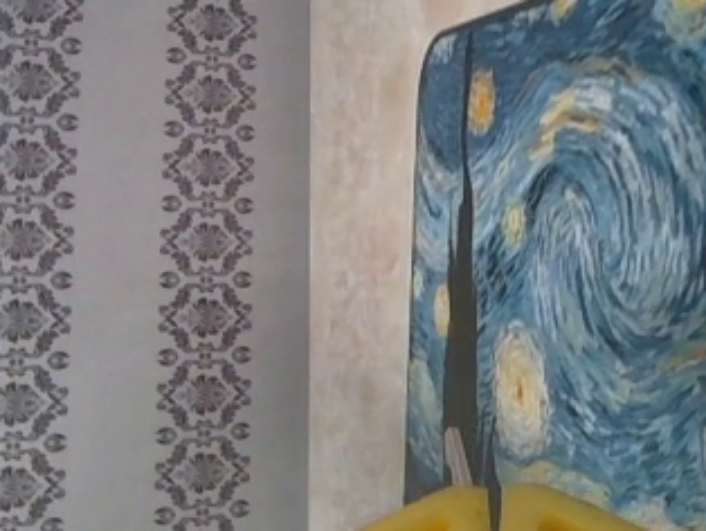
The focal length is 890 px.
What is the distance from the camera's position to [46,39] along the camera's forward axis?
710 mm

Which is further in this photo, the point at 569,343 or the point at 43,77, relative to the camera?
the point at 43,77

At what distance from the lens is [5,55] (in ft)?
2.30

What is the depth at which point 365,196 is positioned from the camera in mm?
532

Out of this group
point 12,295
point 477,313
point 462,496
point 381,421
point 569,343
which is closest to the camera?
point 462,496

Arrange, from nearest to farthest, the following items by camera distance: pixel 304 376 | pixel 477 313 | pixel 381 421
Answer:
pixel 477 313
pixel 381 421
pixel 304 376

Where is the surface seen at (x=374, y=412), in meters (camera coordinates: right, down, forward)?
(0.013, 0.083, 0.513)

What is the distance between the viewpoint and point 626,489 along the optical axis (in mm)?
114

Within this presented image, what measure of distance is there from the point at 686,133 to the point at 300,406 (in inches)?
26.12

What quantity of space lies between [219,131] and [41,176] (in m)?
0.14

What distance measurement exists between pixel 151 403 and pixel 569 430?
24.57 inches

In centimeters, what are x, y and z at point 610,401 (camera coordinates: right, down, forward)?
(3.4, 1.8, 11.6)

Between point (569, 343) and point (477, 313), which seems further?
point (477, 313)

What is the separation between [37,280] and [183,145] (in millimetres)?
148

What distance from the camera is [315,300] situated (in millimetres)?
667

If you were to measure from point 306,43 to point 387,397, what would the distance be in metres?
0.38

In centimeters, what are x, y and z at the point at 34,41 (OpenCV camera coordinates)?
(-24.1, -17.2, 70.8)

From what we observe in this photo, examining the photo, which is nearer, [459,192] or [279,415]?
[459,192]

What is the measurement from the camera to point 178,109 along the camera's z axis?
73.2 centimetres

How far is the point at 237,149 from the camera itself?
74.2 centimetres

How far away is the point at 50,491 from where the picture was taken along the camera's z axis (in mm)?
699

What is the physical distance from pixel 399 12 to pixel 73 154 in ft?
1.11

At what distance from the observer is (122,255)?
718 mm
